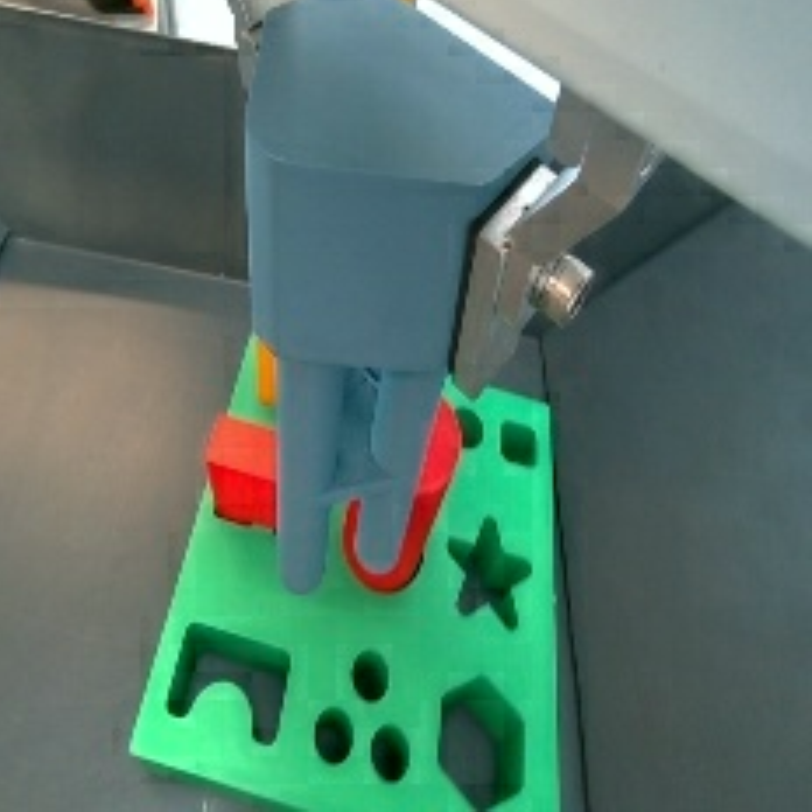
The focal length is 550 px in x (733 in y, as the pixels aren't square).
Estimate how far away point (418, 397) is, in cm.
16.5
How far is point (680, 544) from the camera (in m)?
0.354
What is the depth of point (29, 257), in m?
0.485
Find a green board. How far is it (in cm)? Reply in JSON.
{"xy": [488, 628], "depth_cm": 33.2}
